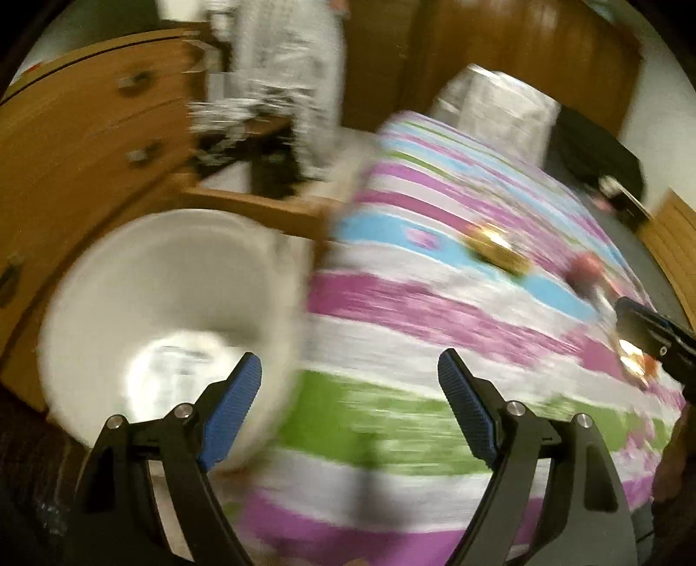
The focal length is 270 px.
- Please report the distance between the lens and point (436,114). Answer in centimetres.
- around 152.1 cm
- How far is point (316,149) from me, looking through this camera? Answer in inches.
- around 48.9 in
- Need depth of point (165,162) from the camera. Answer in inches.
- around 19.9 in
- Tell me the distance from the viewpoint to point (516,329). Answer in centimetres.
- around 24.4 cm
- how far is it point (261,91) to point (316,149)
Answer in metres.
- around 0.449 m
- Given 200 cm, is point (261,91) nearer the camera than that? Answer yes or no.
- yes
